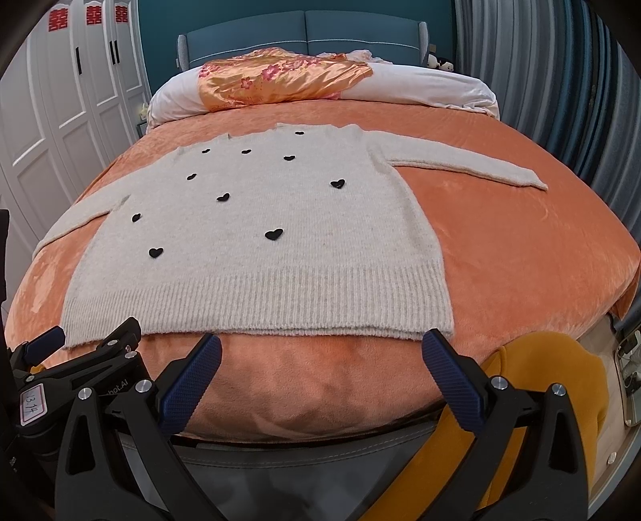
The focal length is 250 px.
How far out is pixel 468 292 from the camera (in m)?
0.21

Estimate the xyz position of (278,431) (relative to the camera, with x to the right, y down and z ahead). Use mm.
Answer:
(-32, 131, 155)

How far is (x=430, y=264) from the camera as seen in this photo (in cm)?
20.8

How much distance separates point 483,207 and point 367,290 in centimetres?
25.0

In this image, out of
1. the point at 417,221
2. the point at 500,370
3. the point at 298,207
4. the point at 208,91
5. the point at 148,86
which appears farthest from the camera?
the point at 148,86

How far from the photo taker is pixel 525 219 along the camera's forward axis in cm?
28.9

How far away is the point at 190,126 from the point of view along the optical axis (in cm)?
73.5

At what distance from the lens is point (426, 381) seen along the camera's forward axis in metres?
0.16

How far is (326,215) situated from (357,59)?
147.6 cm

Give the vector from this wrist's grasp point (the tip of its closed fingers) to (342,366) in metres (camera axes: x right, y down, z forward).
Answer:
(0.015, 0.043, 0.044)

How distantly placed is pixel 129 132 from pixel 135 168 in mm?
1417

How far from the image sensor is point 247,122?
0.65 metres

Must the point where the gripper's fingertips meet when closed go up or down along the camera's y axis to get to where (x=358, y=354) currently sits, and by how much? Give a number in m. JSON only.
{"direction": "down", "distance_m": 0.035}

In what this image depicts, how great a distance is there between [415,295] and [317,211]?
149 mm

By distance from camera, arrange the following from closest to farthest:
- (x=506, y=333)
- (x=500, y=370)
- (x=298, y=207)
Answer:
(x=500, y=370), (x=506, y=333), (x=298, y=207)

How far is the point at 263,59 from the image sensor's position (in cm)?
77.4

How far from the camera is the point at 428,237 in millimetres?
230

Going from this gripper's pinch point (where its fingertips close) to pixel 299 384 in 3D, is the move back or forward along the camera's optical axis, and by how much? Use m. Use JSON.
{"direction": "forward", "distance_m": 0.036}

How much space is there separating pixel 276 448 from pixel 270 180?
334 millimetres

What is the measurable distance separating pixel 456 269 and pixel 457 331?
0.237ft

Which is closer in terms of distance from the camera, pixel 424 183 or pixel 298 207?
pixel 298 207

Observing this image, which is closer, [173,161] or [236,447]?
[236,447]

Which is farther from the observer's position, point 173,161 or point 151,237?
point 173,161

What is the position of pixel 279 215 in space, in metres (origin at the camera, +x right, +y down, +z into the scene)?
(-0.048, -0.054, 0.284)

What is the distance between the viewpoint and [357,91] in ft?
2.63

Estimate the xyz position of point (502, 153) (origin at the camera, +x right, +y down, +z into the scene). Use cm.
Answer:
(51.3, -30.3, 50.5)

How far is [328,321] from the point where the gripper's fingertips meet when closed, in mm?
59
